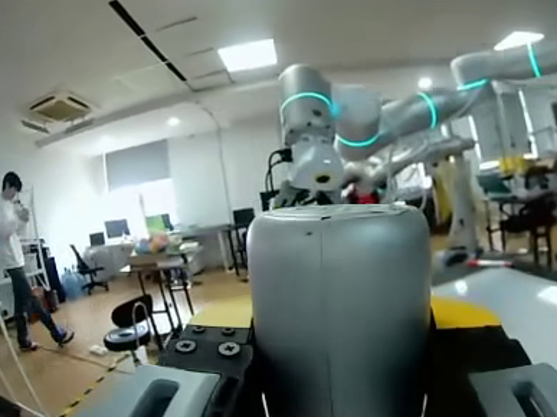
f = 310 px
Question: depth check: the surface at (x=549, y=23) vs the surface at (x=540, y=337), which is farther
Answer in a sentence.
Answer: Of the surface at (x=549, y=23) and the surface at (x=540, y=337), the more remote from the camera is the surface at (x=549, y=23).

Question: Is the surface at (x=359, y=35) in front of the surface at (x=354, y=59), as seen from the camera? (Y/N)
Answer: Y

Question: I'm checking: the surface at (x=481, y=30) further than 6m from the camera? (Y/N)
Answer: N

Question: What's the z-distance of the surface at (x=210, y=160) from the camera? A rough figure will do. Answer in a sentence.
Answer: From where the picture was taken, the surface at (x=210, y=160) is about 4.9m away.

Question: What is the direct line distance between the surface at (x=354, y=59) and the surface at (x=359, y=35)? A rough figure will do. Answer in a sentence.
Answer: The surface at (x=354, y=59) and the surface at (x=359, y=35) sit about 0.7m from each other.

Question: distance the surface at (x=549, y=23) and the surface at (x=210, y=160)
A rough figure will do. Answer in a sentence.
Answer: The 3D distance between the surface at (x=549, y=23) and the surface at (x=210, y=160) comes to 5.4m.

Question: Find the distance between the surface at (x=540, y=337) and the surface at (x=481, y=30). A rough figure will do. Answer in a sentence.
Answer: Going straight from the surface at (x=540, y=337) to the surface at (x=481, y=30) covers 3.9m.

